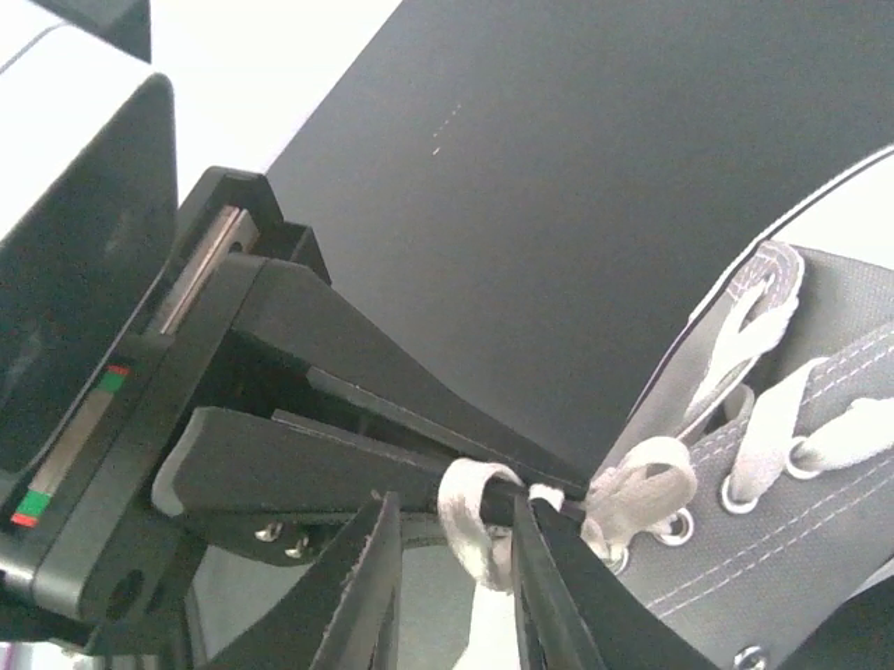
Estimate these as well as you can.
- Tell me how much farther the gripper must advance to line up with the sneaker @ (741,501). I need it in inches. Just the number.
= 0.9
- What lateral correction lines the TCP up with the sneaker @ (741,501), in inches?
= 2.5 right
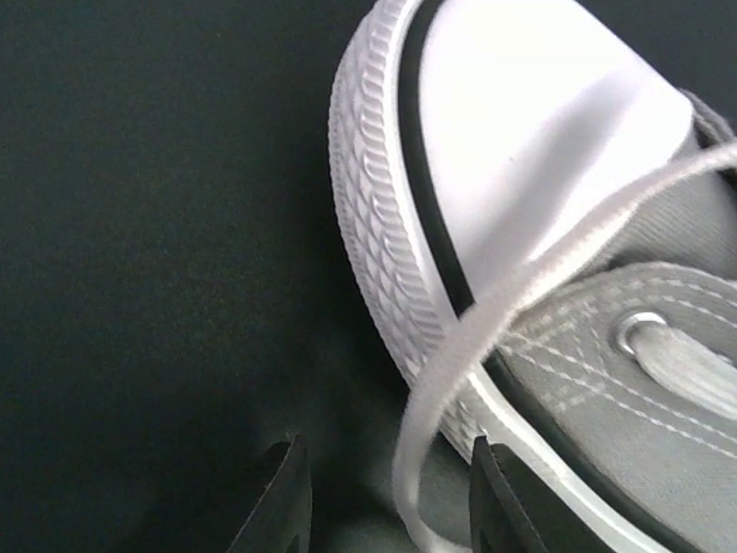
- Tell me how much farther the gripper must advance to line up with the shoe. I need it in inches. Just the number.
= 0.6
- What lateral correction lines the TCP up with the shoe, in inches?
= 1.4 right
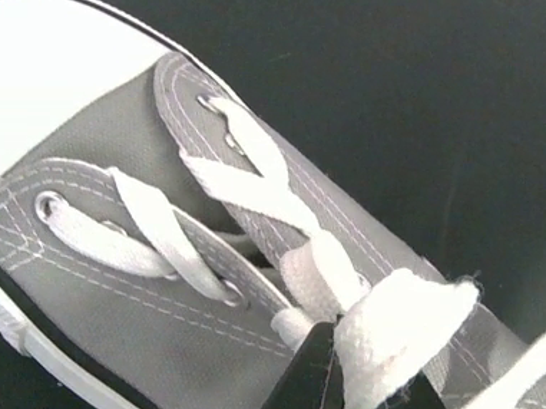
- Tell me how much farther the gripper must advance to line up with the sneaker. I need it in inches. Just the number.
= 1.6
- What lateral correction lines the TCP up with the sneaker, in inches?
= 2.1 left
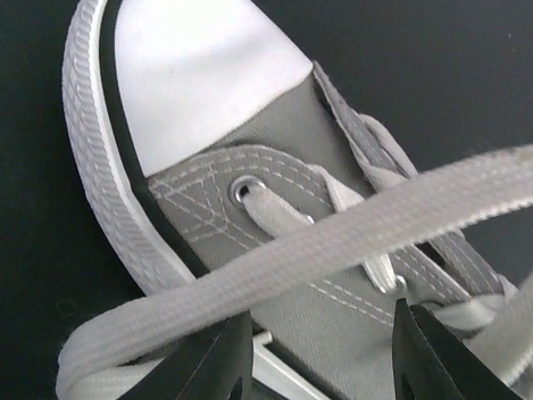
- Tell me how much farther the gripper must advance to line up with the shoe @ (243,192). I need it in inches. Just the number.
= 1.4
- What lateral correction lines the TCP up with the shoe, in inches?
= 0.9 left
